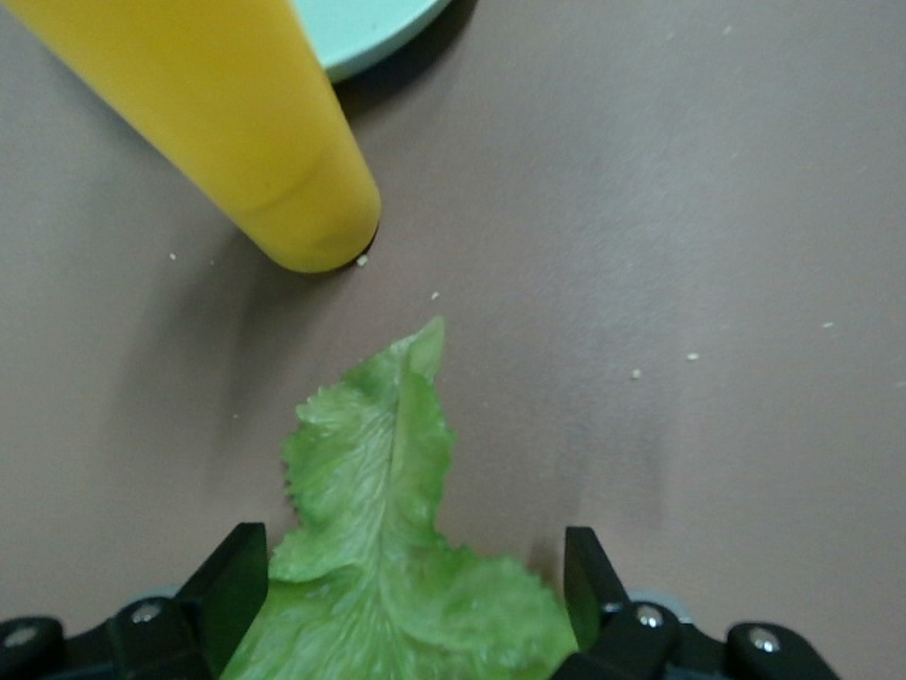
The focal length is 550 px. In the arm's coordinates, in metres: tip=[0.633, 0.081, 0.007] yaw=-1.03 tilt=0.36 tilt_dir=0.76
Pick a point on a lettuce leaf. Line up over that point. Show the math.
Lettuce leaf: pixel (373, 598)
Where the gripper would land: (419, 542)
Error right in the image ≈ -0.009 m
Error up in the image ≈ -0.012 m
Image right, in the arm's axes = (cos(yaw), sin(yaw)) = (cos(-1.03), sin(-1.03)) = (0.515, -0.857)
Image up, in the arm's axes = (-sin(yaw), cos(yaw)) = (0.857, 0.515)
Move = error right × image right + error up × image up = -0.009 × (0.515, -0.857) + (-0.012) × (0.857, 0.515) = (-0.015, 0.002) m
New position = tip + move = (0.633, 0.081) + (-0.015, 0.002) = (0.618, 0.083) m
Length of the move = √((-0.015)² + 0.002²) = 0.015 m
Lined up before the move (within 0.02 m)? 0.015 < 0.02, so yes
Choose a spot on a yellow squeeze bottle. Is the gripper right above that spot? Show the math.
Yellow squeeze bottle: pixel (221, 84)
Where the gripper would land: (419, 542)
Error right in the image ≈ -0.028 m
Error up in the image ≈ 0.096 m
Image right, in the arm's axes = (cos(yaw), sin(yaw)) = (cos(-1.03), sin(-1.03)) = (0.515, -0.857)
Image up, in the arm's axes = (-sin(yaw), cos(yaw)) = (0.857, 0.515)
Move = error right × image right + error up × image up = -0.028 × (0.515, -0.857) + 0.096 × (0.857, 0.515) = (0.068, 0.073) m
New position = tip + move = (0.633, 0.081) + (0.068, 0.073) = (0.701, 0.154) m
Length of the move = √(0.068² + 0.073²) = 0.100 m
Lined up (within 0.02 m)? 0.100 ≥ 0.02, so no
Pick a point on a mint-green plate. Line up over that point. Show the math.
Mint-green plate: pixel (363, 21)
Where the gripper would land: (419, 542)
Error right in the image ≈ -0.023 m
Error up in the image ≈ 0.192 m
Image right, in the arm's axes = (cos(yaw), sin(yaw)) = (cos(-1.03), sin(-1.03)) = (0.515, -0.857)
Image up, in the arm's axes = (-sin(yaw), cos(yaw)) = (0.857, 0.515)
Move = error right × image right + error up × image up = -0.023 × (0.515, -0.857) + 0.192 × (0.857, 0.515) = (0.153, 0.119) m
New position = tip + move = (0.633, 0.081) + (0.153, 0.119) = (0.786, 0.200) m
Length of the move = √(0.153² + 0.119²) = 0.194 m
Lined up before the move (within 0.02 m)? 0.194 ≥ 0.02, so no
